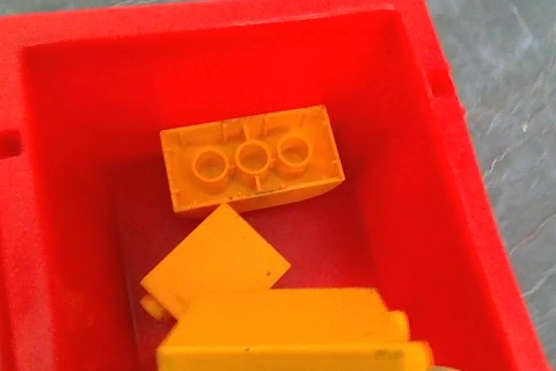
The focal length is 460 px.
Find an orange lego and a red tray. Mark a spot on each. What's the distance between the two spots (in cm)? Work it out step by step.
Orange lego: at (268, 160), depth ~ 16.8 cm
Red tray: at (80, 91), depth ~ 12.8 cm
Difference across the image ~ 5.3 cm
Depth difference = 16.8 - 12.8 = 4.0 cm
Total distance = sqrt(difference across the image**2 + depth difference**2) = sqrt(5.3**2 + 4.0**2) = 6.6 cm
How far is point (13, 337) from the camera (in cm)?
9.6
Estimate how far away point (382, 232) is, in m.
0.17
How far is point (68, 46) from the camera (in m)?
0.11
